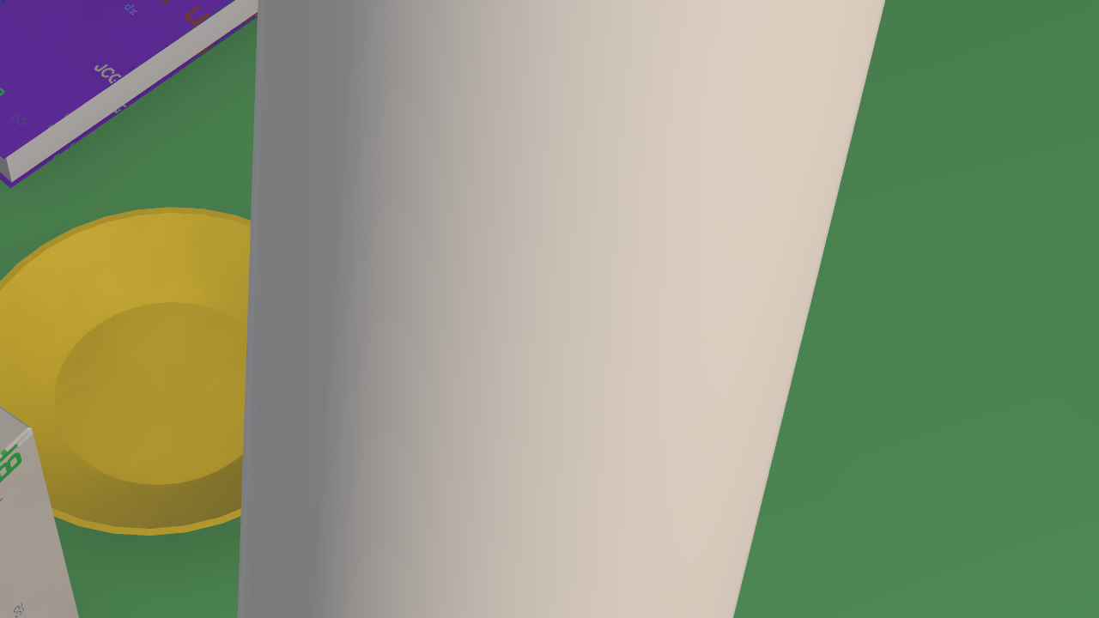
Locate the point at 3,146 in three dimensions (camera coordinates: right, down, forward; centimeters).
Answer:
(-22.8, -6.8, 106.1)

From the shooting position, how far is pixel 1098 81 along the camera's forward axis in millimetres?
1126

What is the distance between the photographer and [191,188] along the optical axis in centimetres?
107.6

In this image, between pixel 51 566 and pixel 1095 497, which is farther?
pixel 1095 497

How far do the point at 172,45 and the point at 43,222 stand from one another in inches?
3.92

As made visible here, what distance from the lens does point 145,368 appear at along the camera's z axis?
101.7cm

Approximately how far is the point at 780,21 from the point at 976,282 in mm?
771

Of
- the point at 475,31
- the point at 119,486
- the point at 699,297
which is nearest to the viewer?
the point at 475,31

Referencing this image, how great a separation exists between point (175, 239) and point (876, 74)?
319 mm

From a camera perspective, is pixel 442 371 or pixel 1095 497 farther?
pixel 1095 497

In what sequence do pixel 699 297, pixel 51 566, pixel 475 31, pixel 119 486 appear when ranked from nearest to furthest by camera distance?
pixel 475 31, pixel 699 297, pixel 51 566, pixel 119 486

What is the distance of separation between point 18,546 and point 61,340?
193 millimetres

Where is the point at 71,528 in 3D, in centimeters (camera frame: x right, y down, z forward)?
(-18.4, 8.4, 97.7)

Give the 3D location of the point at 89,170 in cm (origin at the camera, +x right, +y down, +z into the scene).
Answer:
(-19.6, -5.9, 108.1)

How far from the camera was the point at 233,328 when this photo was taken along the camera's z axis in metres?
1.029

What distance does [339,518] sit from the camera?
36.9 cm

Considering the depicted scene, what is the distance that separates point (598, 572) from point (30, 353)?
679 mm

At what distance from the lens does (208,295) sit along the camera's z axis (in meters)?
1.036

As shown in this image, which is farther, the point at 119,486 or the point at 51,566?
the point at 119,486

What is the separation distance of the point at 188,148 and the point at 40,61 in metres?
0.074

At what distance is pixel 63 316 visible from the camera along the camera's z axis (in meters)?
1.024

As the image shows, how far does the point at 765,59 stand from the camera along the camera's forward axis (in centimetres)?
30.7

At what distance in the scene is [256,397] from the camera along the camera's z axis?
1.245 ft
